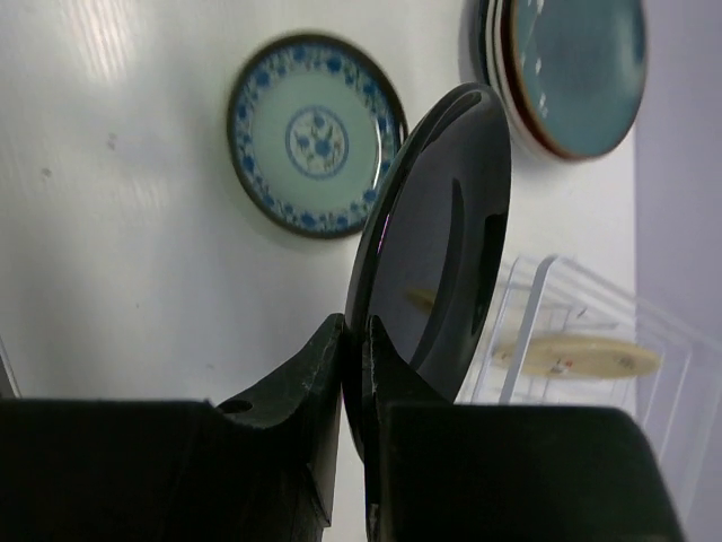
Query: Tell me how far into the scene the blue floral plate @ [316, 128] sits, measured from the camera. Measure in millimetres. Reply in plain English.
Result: About 337 mm from the camera.
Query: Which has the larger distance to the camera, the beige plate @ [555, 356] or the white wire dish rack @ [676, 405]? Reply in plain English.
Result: The white wire dish rack is the more distant one.
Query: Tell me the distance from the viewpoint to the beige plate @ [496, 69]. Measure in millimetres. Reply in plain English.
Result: I'd estimate 383 mm.
